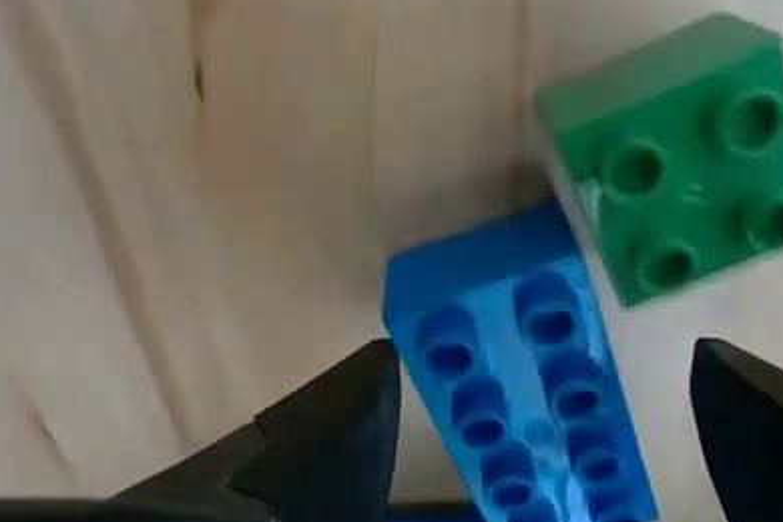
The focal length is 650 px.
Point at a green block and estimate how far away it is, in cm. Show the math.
Location: (685, 155)
Edge pixels: (645, 46), (735, 265)
Size in the image = sqrt((735 - 645)^2 + (265 - 46)^2) = 237 px
Physical size ≈ 3.4 cm
Depth = focal length * physical size / size in the image = 650 * 3.4 / 237 = 9.3 cm
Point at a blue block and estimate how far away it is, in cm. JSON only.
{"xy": [523, 404], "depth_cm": 10.7}
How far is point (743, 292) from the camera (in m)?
0.122
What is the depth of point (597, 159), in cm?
8.5
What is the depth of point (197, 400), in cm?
12.5
